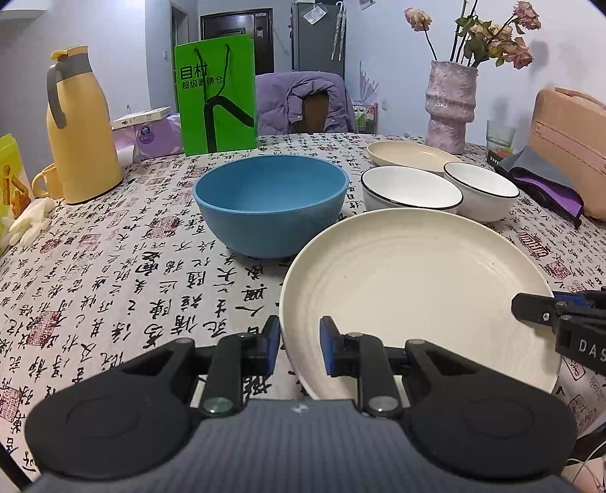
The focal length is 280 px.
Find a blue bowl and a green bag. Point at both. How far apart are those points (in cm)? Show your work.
Blue bowl: at (297, 187), depth ≈ 33.1 cm
Green bag: at (215, 71), depth ≈ 51.4 cm
Offset in the image plane ≈ 37.4 cm
Depth offset = 51.4 − 33.1 = 18.3 cm
Distance = √(offset in the image plane² + depth offset²) = √(37.4² + 18.3²) = 41.6 cm
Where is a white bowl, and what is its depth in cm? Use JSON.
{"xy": [491, 195], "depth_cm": 28.7}
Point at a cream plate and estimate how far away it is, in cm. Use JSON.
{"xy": [396, 276], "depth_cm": 21.7}
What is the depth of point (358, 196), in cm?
40.3
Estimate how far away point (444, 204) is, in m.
0.300
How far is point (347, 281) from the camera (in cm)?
21.0
